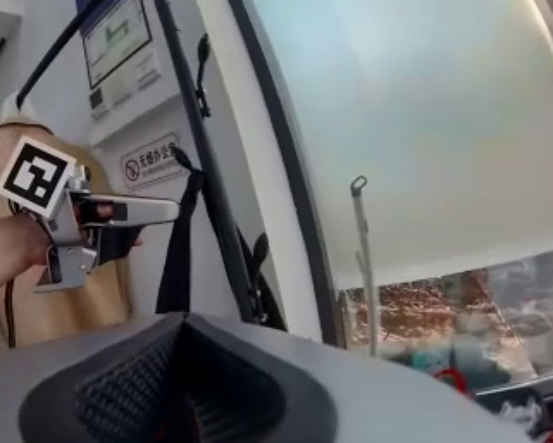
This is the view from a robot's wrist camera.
- Is distance camera to pixel (195, 18) smaller than 13 in?
- no
- Is distance camera to pixel (200, 264) smaller than 41 in?
- yes
- Is distance camera to pixel (231, 21) smaller than 10 in?
- no
- Is distance camera to pixel (409, 157) smaller than 50 in?
- yes
- Is distance camera to pixel (341, 152) smaller than 20 in?
- no
- Is distance camera to pixel (73, 50) smaller than 50 in?
- yes
- how far away is pixel (329, 19) from the camera in this shot
I need it in inches.
- Looks like 28.3 in.
